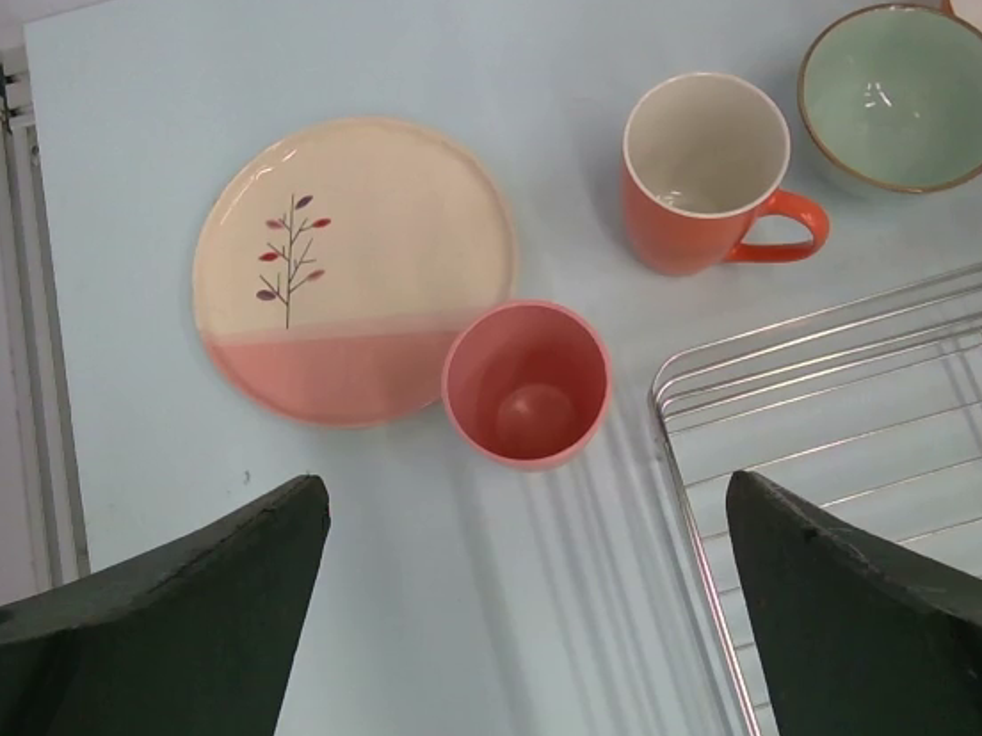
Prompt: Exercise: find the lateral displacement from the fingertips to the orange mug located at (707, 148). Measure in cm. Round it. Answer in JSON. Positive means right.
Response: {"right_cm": 10}

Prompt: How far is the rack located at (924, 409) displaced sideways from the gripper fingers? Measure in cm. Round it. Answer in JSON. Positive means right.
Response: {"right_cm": 24}

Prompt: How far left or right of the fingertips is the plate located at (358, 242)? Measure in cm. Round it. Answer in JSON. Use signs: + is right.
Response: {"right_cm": -11}

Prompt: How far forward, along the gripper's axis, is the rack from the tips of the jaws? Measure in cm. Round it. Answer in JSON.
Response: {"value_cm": 18}

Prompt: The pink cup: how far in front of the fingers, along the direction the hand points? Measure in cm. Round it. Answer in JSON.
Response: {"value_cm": 19}

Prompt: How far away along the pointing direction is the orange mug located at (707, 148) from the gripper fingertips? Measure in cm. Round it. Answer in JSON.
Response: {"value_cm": 27}

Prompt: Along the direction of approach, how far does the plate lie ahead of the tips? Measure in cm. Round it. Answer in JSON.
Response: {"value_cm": 29}

